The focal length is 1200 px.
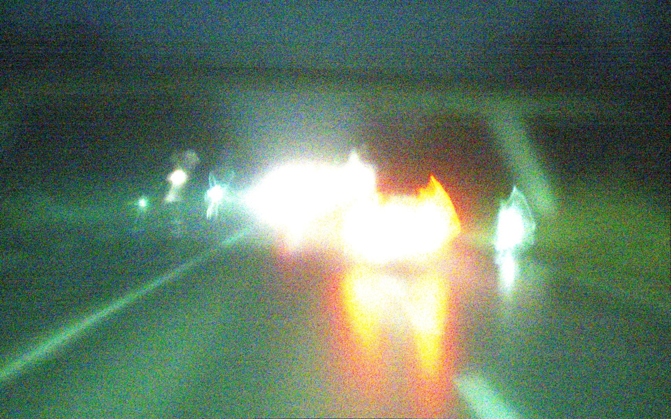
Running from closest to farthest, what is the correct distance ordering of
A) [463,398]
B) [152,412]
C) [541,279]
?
[152,412]
[463,398]
[541,279]

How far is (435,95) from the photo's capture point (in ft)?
152

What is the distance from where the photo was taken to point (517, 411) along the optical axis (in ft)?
27.0

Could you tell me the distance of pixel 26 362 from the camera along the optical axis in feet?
33.7

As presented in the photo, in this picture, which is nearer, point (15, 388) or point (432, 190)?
point (15, 388)

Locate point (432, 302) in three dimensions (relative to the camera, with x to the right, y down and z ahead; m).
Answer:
(1.79, 1.75, 21.52)

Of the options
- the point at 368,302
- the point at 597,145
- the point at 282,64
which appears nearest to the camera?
the point at 368,302

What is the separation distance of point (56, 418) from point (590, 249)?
27307 millimetres

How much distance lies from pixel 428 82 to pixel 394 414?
3724 cm

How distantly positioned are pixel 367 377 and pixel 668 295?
1016 centimetres

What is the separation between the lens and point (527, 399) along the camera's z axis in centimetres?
876

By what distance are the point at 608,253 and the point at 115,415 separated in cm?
2453

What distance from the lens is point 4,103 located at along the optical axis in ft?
153

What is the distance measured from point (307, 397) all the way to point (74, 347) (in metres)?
3.78

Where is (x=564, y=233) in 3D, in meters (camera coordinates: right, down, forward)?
(6.97, 0.84, 36.03)

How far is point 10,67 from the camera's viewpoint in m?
44.6

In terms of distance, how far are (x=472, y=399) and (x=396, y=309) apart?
12761 millimetres

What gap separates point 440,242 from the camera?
70.8 ft

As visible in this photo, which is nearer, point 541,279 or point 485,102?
point 541,279

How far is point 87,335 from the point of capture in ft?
41.6

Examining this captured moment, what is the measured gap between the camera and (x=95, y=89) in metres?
46.7

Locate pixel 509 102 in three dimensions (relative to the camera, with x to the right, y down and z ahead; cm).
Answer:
(683, -398, 4652)
